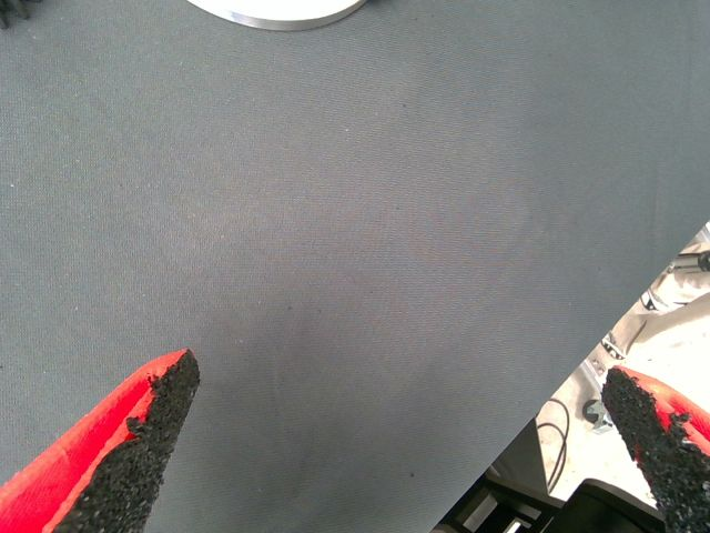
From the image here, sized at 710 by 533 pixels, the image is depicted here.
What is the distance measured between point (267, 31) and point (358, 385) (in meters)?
0.161

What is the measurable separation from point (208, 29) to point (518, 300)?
19.3 cm

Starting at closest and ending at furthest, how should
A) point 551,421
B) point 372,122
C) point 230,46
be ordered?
point 230,46 < point 372,122 < point 551,421

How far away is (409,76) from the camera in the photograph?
0.212 metres

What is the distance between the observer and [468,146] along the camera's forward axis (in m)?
0.221

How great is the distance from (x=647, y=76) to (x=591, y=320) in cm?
16.2

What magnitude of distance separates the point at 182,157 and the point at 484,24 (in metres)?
0.172

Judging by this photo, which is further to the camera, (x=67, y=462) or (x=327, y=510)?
(x=327, y=510)

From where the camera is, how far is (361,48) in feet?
0.667

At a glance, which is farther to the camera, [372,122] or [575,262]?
[575,262]

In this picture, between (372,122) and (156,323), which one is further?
(372,122)

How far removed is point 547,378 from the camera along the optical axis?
23.0 centimetres

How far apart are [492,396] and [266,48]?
0.196 meters

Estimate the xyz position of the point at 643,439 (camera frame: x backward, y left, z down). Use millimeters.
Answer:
(-83, -55, 33)

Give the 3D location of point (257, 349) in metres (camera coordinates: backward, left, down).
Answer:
(-0.179, 0.043, 0.032)

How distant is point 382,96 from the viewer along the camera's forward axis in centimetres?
20.6

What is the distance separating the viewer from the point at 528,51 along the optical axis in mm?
239

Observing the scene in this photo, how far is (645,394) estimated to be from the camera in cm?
8.4

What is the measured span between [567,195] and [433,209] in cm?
8.7

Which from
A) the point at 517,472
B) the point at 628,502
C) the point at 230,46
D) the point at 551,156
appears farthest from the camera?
the point at 517,472

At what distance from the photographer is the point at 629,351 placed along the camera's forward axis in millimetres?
1231

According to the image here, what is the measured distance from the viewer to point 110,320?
16.0 cm

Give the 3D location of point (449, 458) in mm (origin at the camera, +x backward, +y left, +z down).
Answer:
(-207, -42, 90)
